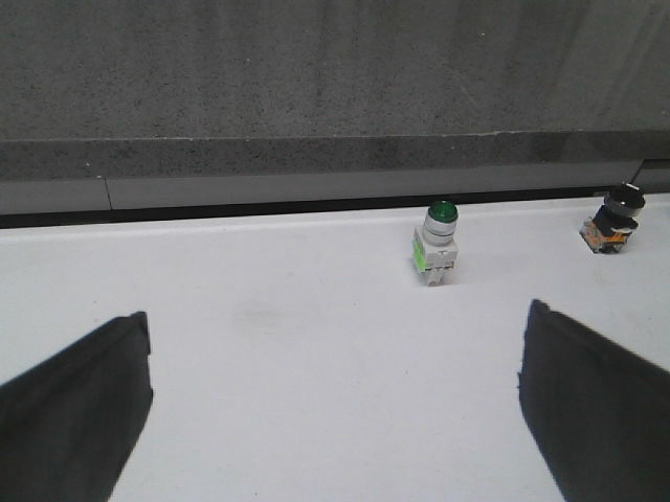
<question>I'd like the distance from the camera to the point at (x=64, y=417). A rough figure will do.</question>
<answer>7 centimeters</answer>
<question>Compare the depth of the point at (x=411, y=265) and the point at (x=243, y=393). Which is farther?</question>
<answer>The point at (x=411, y=265)</answer>
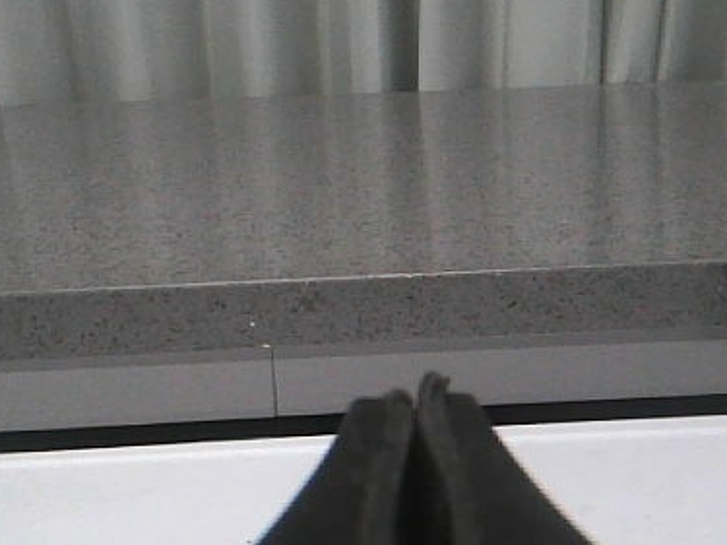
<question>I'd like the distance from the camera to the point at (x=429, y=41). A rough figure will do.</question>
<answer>109 centimeters</answer>
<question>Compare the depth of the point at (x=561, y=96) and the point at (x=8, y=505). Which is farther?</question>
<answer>The point at (x=561, y=96)</answer>
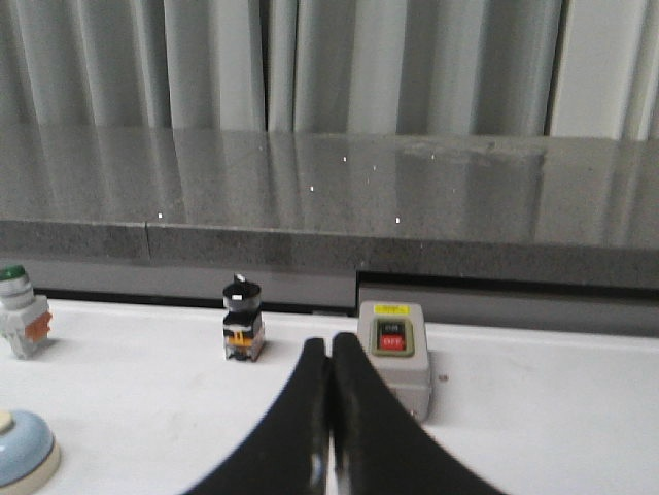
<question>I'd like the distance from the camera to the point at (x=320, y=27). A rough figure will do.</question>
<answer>104 centimeters</answer>
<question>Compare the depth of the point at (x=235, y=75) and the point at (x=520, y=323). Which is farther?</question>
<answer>The point at (x=235, y=75)</answer>
